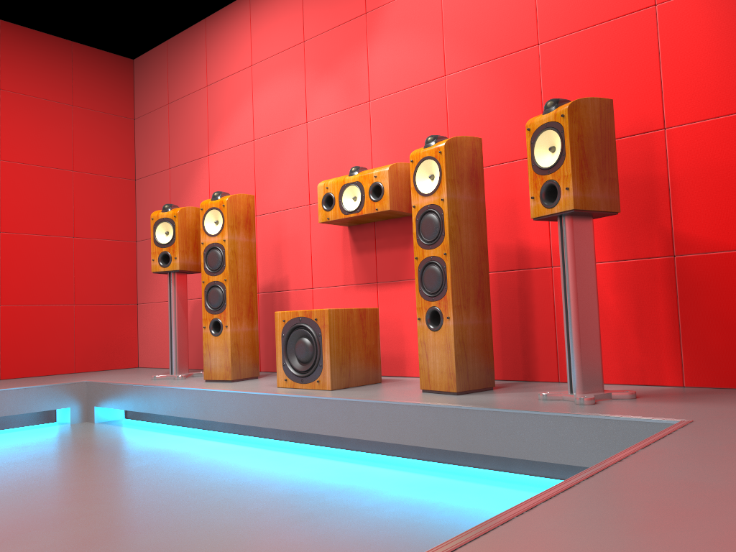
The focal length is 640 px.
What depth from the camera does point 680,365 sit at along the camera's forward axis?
243 centimetres

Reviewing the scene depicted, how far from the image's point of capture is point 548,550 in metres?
0.82

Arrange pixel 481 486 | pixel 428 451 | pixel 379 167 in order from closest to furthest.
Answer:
pixel 481 486
pixel 428 451
pixel 379 167

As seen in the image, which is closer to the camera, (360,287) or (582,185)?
(582,185)

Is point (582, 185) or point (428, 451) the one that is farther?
point (428, 451)

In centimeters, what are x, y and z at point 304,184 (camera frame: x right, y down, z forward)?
(-38, -55, 383)

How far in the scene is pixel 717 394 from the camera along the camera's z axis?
7.20 ft

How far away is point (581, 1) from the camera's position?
107 inches

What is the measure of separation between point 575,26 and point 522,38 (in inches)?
9.7

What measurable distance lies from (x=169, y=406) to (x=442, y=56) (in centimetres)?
227

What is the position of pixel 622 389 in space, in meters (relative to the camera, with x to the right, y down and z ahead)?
(0.97, 0.43, 2.42)

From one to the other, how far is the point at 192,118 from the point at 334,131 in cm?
148

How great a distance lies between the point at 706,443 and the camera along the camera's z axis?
1411 mm

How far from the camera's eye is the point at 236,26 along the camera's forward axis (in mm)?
4314

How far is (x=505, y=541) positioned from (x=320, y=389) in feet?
6.63

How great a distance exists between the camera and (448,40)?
3171 millimetres

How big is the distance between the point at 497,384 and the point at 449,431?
69 centimetres

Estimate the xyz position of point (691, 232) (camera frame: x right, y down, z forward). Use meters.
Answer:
(1.23, -0.17, 2.42)

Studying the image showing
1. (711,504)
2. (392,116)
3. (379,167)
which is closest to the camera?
(711,504)

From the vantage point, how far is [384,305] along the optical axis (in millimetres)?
3395

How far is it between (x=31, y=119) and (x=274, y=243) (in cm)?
211

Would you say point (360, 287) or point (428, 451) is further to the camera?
point (360, 287)

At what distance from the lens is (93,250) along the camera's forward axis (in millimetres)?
4834
